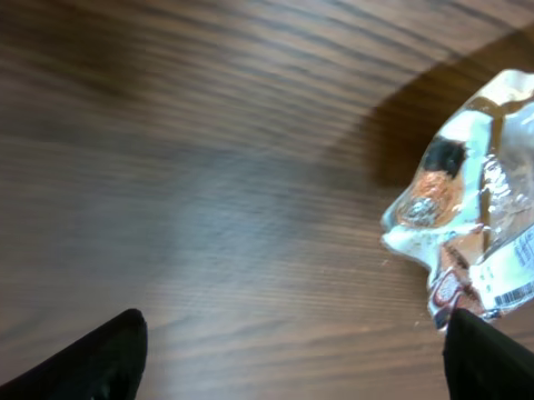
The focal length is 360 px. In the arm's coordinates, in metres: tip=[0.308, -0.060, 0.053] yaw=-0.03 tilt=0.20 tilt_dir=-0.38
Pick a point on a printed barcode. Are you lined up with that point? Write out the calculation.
Printed barcode: pixel (531, 288)
Going straight down, the gripper lands at: (258, 206)
Offset right in the picture ≈ 0.123 m
Offset up in the picture ≈ -0.041 m
Picture right, in the arm's axes = (cos(yaw), sin(yaw)) = (cos(-0.03), sin(-0.03)) = (1.000, -0.030)
Picture up, in the arm's axes = (-sin(yaw), cos(yaw)) = (0.030, 1.000)
Move = offset right * picture right + offset up * picture up = 0.123 * (1.000, -0.030) + (-0.041) * (0.030, 1.000) = (0.122, -0.045) m
Target = tip + move = (0.308, -0.060) + (0.122, -0.045) = (0.430, -0.105) m
Distance to move = sqrt(0.122^2 + (-0.045)^2) = 0.130 m
Lined up (within 0.02 m)? 0.130 >= 0.02, so no
